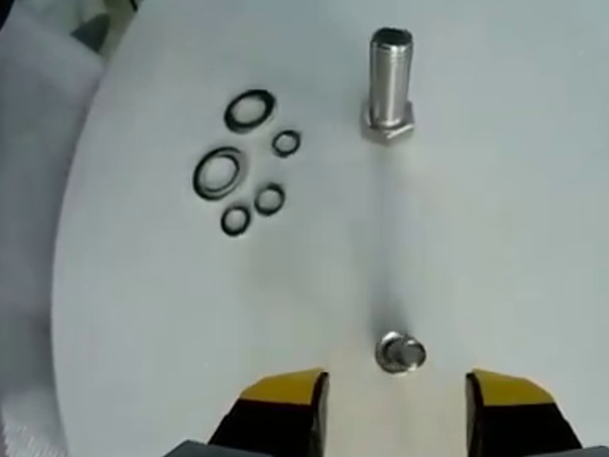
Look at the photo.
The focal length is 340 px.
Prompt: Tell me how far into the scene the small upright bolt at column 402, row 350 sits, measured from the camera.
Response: about 142 millimeters

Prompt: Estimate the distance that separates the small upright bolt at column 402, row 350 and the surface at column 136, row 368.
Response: about 145 millimeters

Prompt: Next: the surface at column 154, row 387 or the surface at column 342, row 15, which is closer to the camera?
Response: the surface at column 154, row 387

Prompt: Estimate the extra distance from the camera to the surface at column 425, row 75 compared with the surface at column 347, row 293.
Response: about 41 millimeters

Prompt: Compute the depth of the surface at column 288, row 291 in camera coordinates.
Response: about 164 millimeters

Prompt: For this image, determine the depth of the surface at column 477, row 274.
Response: about 148 millimeters

